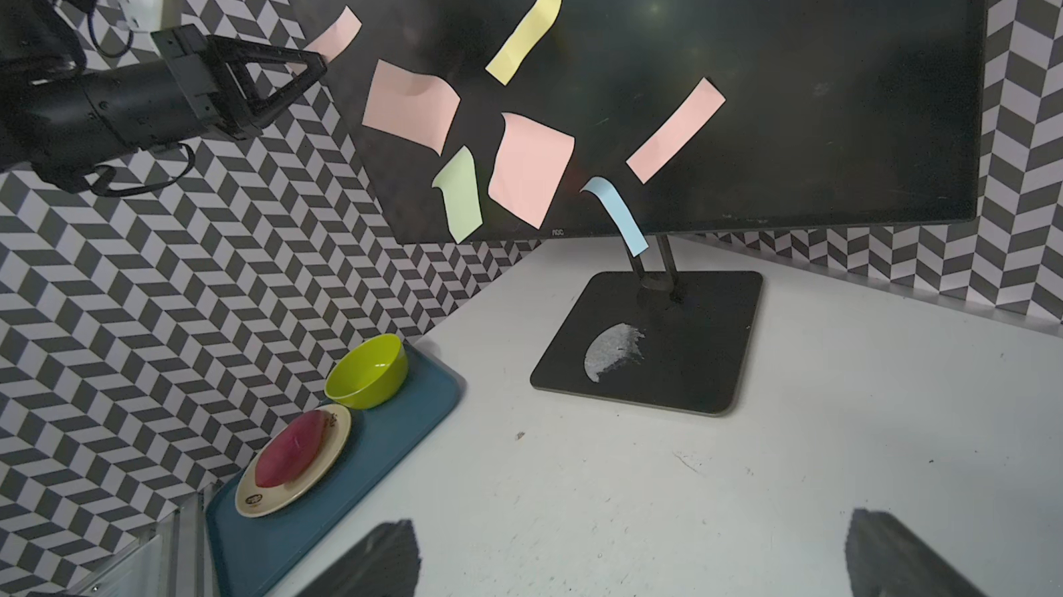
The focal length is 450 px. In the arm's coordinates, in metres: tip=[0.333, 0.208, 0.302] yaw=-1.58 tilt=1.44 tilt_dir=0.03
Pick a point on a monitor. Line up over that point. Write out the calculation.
Monitor: pixel (757, 32)
Spot straight below the gripper: below the image
Error right in the image ≈ 0.101 m
Error up in the image ≈ 0.228 m
Image right, in the arm's axes = (cos(yaw), sin(yaw)) = (cos(-1.58), sin(-1.58)) = (-0.009, -1.000)
Image up, in the arm's axes = (-sin(yaw), cos(yaw)) = (1.000, -0.009)
Move = error right × image right + error up × image up = 0.101 × (-0.009, -1.000) + 0.228 × (1.000, -0.009) = (0.227, -0.103) m
Goal = tip + move = (0.333, 0.208) + (0.227, -0.103) = (0.560, 0.105) m
Distance to move = √(0.227² + (-0.103)²) = 0.249 m
Lined up to begin with (within 0.02 m)? 0.249 ≥ 0.02, so no
